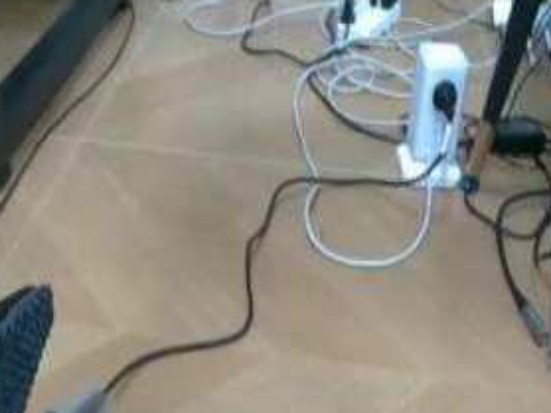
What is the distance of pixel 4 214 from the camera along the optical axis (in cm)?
96.6

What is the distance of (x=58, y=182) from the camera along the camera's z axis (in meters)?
1.034

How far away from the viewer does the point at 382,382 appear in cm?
75.0

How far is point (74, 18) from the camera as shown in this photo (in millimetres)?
1327

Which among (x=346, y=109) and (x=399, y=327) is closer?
(x=399, y=327)

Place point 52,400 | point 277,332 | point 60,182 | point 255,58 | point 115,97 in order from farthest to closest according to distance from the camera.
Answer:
point 255,58, point 115,97, point 60,182, point 277,332, point 52,400

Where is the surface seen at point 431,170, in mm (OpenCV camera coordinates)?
(234, -38, 975)

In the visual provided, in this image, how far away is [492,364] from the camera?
78.1 cm

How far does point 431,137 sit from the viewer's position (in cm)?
104.8

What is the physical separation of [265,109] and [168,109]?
18.5 cm

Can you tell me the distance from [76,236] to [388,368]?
18.59 inches

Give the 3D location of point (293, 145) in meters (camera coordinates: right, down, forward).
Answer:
(0.033, -0.079, 1.153)

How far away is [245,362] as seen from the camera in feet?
2.505

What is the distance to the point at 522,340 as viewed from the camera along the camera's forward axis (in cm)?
81.6

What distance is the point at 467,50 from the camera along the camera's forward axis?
1.503 meters

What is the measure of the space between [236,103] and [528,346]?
668 mm

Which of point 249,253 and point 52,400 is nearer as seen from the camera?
point 52,400

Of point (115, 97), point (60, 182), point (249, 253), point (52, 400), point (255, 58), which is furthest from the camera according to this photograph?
point (255, 58)

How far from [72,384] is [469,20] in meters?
1.260

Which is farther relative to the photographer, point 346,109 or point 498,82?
point 346,109

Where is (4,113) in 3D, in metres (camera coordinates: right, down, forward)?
(-0.441, -0.112, 1.046)

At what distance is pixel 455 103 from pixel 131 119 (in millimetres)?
577

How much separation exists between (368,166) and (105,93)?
0.531 m
